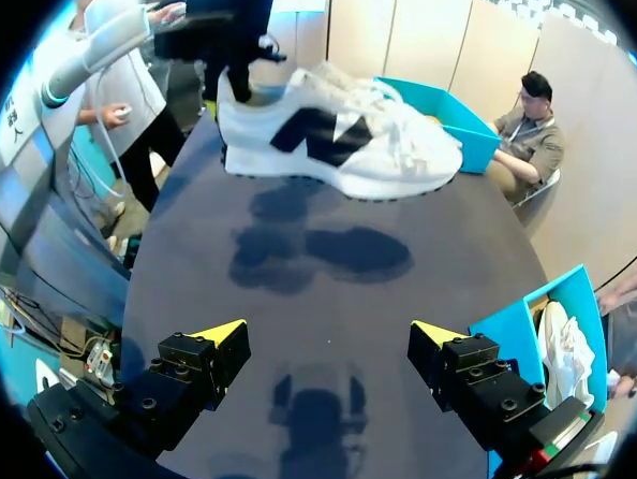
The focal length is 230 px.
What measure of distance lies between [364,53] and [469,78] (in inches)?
49.61

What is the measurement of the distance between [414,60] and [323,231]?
2313mm

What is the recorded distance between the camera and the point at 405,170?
204 millimetres

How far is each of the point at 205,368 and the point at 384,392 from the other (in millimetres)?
296

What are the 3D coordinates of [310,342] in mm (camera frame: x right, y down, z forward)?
(-13, 151, 310)

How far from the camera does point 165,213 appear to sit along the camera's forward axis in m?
0.444

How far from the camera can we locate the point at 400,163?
203 millimetres

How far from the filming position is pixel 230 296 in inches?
13.61

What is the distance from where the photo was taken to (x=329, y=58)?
1.505 m

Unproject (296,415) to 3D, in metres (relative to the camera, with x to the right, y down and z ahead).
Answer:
(-0.034, 0.246, 0.247)

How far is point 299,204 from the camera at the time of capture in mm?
456

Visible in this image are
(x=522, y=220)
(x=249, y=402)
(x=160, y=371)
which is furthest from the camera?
(x=522, y=220)

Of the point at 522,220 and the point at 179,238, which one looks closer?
the point at 179,238

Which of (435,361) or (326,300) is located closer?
(435,361)

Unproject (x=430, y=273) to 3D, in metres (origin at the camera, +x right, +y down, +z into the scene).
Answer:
(0.203, 0.061, 0.372)

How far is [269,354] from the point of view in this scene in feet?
0.974

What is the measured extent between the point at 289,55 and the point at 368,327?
6.902 ft

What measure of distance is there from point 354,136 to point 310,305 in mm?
250

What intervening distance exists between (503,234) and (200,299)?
2.226 feet

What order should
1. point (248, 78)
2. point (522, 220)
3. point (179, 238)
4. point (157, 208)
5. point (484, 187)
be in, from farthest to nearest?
point (522, 220) > point (484, 187) > point (157, 208) > point (179, 238) > point (248, 78)

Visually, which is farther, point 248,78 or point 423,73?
point 423,73

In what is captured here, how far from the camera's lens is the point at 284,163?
0.776ft

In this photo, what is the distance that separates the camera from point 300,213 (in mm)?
443
